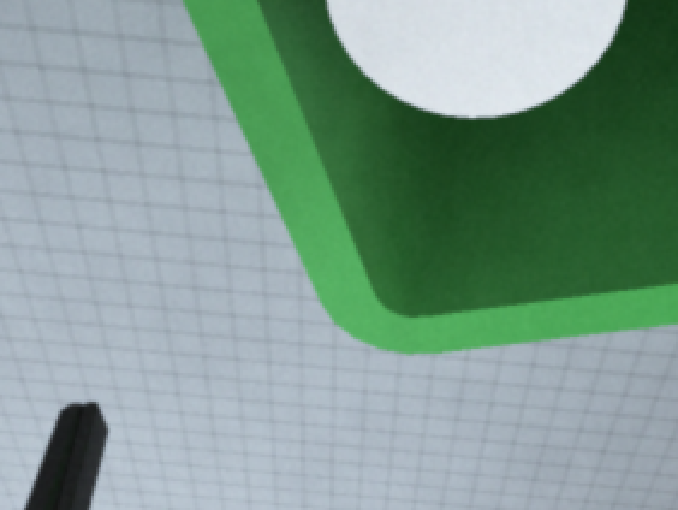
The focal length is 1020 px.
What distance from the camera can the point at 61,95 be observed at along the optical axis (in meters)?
0.213

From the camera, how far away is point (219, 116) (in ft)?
0.695

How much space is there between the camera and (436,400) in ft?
0.876

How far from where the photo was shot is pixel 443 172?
0.135m

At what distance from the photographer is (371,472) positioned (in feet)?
0.961

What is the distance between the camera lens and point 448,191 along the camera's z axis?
0.432 feet

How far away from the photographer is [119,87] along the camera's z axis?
0.689ft
